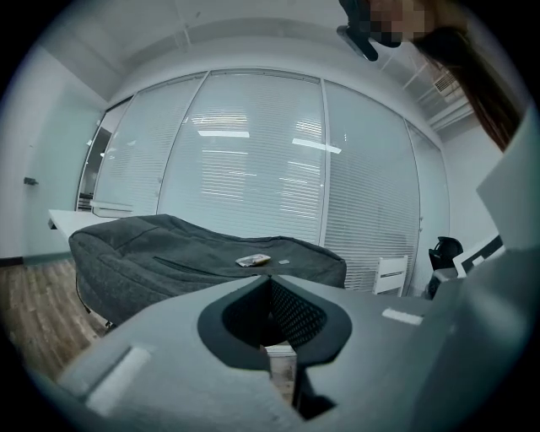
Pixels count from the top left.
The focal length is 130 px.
Please tell me the depth of point (207,246) as seen from the camera.

0.270 m

Find the depth of point (254,206).

0.757 m

Report the depth value at point (270,180).

0.770 m

Report the point-to-point distance between point (366,218) and point (207,246).

0.976 m

what is distance of point (234,203) to the camera

0.752 m

